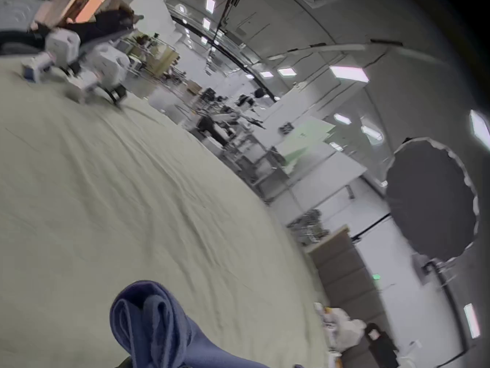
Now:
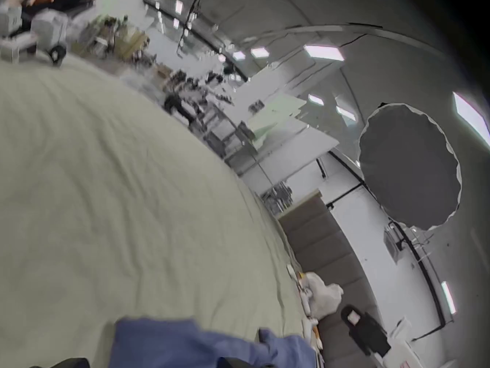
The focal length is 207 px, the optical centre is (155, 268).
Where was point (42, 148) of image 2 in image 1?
[163, 245]
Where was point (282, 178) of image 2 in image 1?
[312, 206]
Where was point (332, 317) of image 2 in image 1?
[353, 348]
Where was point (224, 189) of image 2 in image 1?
[268, 241]
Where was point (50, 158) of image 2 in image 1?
[171, 255]
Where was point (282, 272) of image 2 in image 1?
[310, 311]
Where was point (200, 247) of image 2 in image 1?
[259, 310]
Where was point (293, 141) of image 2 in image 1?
[322, 166]
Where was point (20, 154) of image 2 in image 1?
[153, 255]
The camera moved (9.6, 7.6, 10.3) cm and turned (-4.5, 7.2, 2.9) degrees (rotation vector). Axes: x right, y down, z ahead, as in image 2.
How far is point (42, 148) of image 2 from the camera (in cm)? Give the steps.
In image 1: (163, 245)
Lens distortion: too large to triangulate
Depth ~ 17.8 cm
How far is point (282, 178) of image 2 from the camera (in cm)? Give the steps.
In image 1: (312, 206)
Lens distortion: too large to triangulate
Depth ~ 234.4 cm
